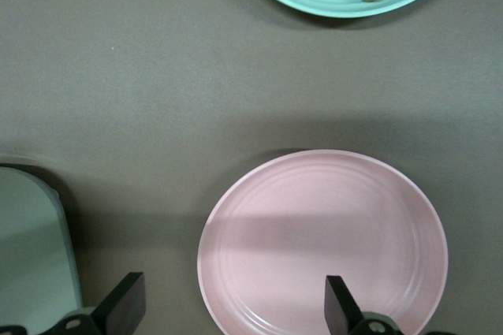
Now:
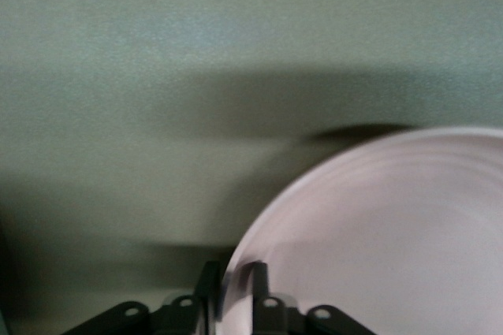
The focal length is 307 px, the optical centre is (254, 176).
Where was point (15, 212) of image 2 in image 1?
[88, 201]
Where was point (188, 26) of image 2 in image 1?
[189, 97]
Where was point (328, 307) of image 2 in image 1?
on the gripper
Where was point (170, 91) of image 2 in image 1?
[180, 131]
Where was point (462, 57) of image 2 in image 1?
[340, 111]
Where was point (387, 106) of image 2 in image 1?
[301, 138]
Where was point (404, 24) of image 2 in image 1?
[305, 94]
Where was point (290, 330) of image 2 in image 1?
on the gripper
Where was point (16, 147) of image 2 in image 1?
[92, 162]
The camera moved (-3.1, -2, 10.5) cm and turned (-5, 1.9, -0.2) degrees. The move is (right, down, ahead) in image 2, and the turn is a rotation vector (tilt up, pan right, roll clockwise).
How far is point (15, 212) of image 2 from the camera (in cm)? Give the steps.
Same point in image 1: (88, 201)
Lens distortion: small
With the camera's turn undone = (88, 201) rotated by (5, -1.9, 0.2) degrees = (75, 174)
Disparity in x = 75 - 15 = 60 px
Pixels from centre = 75 - 254 = -179 px
Depth = (focal length * move right - pixels from centre * move ahead) / disparity = (307 * (-3.1) - (-179) * 10.5) / 60 = (-951.7 - (-1879.5)) / 60 = 927.8 / 60 = 15.5 cm
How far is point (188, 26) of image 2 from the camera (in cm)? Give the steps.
Same point in image 1: (189, 97)
Lens distortion: small
With the camera's turn undone = (189, 97) rotated by (5, -1.9, 0.2) degrees = (177, 67)
Disparity in y = 67 - 26 = 41 px
Pixels from centre = 67 - 176 = -109 px
Depth = (focal length * move down - pixels from centre * move ahead) / disparity = (307 * (-2) - (-109) * 10.5) / 41 = (-614 - (-1144.5)) / 41 = 530.5 / 41 = 12.9 cm
